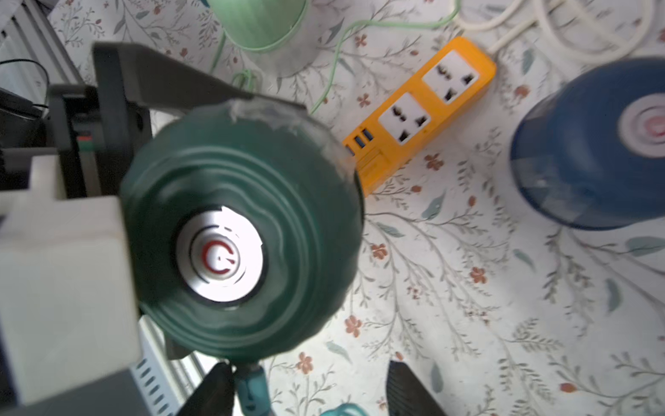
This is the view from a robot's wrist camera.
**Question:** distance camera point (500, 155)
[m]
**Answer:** 0.277m

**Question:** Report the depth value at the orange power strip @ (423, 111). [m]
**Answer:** 0.265m

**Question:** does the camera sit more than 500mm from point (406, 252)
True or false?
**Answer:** false

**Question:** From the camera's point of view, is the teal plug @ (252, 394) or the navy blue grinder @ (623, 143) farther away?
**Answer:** the navy blue grinder

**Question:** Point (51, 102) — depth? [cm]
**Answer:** 10.3cm

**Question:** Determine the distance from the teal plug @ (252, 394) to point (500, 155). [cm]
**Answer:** 27.7cm

